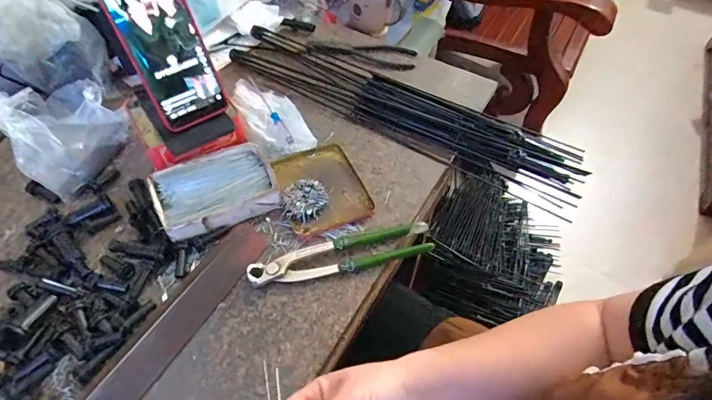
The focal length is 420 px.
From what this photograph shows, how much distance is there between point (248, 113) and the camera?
556 millimetres

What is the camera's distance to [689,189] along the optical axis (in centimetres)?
177.6

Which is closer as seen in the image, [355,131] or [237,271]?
[237,271]

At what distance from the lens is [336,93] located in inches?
24.38

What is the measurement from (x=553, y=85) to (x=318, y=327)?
4.841 ft

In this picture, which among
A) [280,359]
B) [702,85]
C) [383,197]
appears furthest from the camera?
[702,85]

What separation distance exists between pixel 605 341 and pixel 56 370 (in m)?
0.465

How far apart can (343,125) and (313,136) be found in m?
0.055

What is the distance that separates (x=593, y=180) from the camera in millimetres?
1848

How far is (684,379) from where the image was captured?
22.3 cm

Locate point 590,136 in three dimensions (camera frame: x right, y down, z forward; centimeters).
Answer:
(101.8, -27.6, 181.1)

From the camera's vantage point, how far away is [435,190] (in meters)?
0.534

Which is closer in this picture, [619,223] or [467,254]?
[467,254]

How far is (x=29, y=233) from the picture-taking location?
451mm

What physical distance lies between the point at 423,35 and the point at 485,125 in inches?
26.75

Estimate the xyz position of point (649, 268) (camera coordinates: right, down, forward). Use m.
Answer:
(1.175, 0.273, 1.670)

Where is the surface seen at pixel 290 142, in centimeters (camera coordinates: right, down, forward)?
(-8.5, -7.5, 54.1)

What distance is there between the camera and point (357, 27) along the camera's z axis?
824 millimetres

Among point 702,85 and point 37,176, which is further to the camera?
point 702,85

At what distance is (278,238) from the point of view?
1.558 ft

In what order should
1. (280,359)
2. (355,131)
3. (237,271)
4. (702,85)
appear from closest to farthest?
(280,359), (237,271), (355,131), (702,85)

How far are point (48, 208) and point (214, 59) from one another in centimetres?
32.2

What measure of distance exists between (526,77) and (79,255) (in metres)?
1.462
